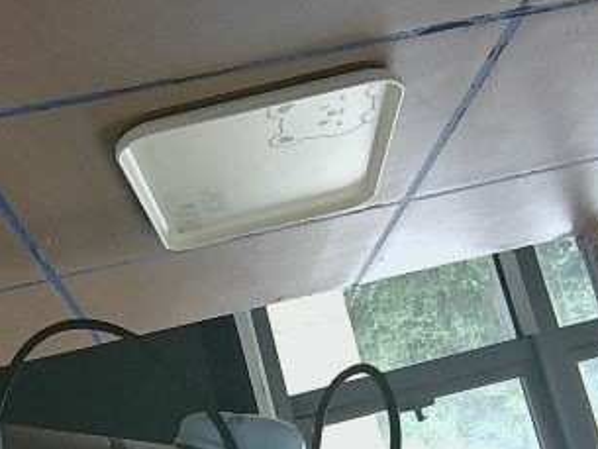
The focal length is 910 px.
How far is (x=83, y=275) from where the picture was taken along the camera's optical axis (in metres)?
0.986

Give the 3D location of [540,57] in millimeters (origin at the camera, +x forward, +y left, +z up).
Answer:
(741, -191, 131)

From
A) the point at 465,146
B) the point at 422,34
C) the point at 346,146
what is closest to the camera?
the point at 422,34

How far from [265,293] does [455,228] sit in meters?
0.287

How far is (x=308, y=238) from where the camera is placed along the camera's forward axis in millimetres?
1077

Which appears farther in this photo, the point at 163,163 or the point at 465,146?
the point at 465,146

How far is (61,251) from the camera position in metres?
0.885

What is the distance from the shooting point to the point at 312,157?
0.818m

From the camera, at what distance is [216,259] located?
1068mm

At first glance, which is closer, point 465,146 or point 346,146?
point 346,146

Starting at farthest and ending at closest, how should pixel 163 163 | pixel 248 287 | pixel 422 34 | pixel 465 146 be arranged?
pixel 248 287 → pixel 465 146 → pixel 163 163 → pixel 422 34

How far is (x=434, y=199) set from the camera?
1.060 meters

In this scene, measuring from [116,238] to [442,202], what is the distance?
401 mm

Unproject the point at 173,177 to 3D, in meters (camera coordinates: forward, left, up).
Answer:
(0.772, 0.106, 0.039)

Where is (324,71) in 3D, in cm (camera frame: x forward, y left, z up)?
(66.1, -1.8, 10.8)

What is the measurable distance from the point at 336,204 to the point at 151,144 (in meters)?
0.302

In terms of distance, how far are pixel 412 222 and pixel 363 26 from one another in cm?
54.5

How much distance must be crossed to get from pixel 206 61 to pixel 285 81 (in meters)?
0.077

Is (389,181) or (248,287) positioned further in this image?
(248,287)

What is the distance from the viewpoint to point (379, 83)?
70.0cm

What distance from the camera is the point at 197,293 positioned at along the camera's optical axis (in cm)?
120.5

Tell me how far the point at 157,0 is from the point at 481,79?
325mm

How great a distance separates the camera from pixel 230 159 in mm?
772
